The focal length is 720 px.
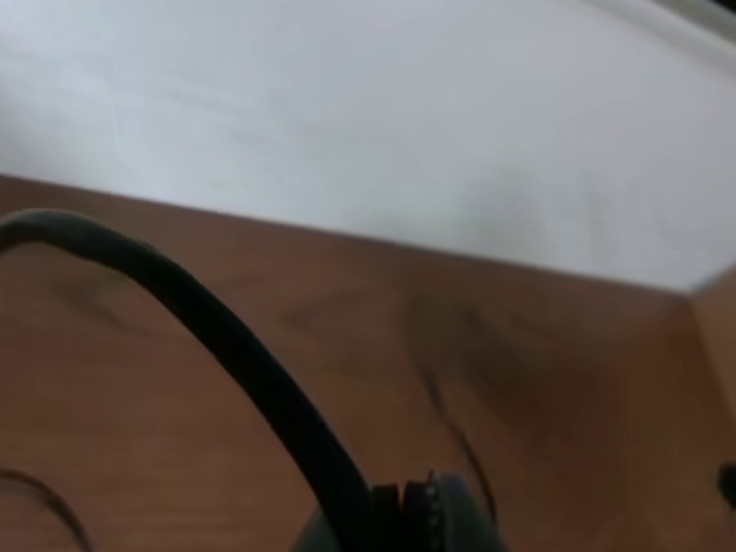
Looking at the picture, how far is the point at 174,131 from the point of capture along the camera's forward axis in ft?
1.939

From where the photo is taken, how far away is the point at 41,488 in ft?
1.681

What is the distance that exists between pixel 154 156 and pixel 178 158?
0.020 m

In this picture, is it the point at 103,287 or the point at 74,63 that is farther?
the point at 103,287

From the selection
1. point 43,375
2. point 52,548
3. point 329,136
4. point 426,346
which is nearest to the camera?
point 52,548

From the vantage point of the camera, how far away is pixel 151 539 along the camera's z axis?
0.535 metres

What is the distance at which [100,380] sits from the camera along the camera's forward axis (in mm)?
570

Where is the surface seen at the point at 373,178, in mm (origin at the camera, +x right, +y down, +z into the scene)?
(6, -95, 698)

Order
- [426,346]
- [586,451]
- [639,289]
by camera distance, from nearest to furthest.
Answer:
1. [426,346]
2. [586,451]
3. [639,289]

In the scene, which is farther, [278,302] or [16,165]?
[278,302]

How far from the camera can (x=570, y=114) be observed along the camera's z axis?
0.657 metres

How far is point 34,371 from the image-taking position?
0.547 m

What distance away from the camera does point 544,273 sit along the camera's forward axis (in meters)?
0.939

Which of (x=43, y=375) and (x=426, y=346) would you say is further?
(x=426, y=346)

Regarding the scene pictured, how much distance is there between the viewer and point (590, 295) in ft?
3.191

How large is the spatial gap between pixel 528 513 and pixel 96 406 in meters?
0.433

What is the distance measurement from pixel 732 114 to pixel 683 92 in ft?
0.271

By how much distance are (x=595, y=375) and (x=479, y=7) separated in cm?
53.4

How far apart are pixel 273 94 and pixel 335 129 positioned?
7.2 cm

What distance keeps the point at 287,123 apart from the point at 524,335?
412mm

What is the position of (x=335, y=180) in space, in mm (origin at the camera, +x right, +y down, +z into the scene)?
(-30, -91, 688)

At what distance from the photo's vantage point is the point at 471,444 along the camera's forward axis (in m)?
0.735

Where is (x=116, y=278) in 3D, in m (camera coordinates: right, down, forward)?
(-0.212, 0.002, 0.618)
